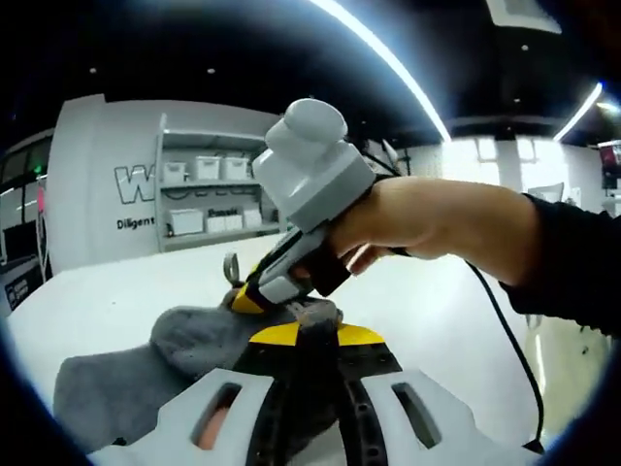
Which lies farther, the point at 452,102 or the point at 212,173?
the point at 452,102

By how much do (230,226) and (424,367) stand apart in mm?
2500

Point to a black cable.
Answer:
(510, 334)

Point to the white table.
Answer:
(116,291)

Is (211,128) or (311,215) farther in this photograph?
(211,128)

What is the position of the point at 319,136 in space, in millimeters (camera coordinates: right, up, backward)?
(3, 56, -112)

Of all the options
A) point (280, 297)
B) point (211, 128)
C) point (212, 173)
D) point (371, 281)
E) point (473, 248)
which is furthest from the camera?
point (211, 128)

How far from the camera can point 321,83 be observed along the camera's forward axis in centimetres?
249.7

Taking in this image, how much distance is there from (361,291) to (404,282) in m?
0.099

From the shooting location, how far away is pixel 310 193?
4.78 inches

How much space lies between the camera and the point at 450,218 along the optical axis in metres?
0.115

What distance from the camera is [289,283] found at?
13.8 cm

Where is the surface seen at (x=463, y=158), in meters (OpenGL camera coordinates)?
(4.060, 2.007, -4.274)

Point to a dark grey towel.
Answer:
(116, 379)

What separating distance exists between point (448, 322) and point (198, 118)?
3192 millimetres

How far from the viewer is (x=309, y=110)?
109 millimetres

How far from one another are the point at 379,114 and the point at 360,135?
3.446 ft

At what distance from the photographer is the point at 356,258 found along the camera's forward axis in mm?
203

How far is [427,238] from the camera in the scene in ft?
0.433

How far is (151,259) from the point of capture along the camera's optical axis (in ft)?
2.196
